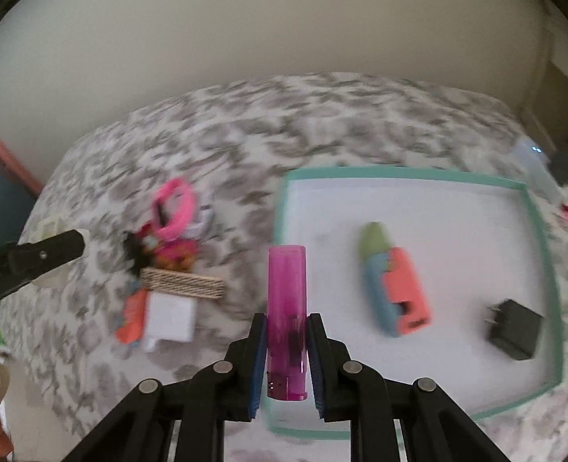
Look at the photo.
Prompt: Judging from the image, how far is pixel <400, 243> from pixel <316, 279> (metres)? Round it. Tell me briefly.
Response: Pixel <400, 243> and pixel <316, 279> are 0.09 metres apart.

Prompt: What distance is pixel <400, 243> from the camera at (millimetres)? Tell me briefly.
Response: From the lens, pixel <400, 243> is about 213 millimetres away.

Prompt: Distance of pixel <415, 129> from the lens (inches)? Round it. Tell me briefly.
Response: From where the picture was taken, pixel <415, 129> is about 11 inches away.

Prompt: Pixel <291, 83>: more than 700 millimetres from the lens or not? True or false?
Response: False

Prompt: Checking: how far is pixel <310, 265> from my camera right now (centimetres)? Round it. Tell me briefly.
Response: Looking through the camera, pixel <310, 265> is about 22 centimetres away.

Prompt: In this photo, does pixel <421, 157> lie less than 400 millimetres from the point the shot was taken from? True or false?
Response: True

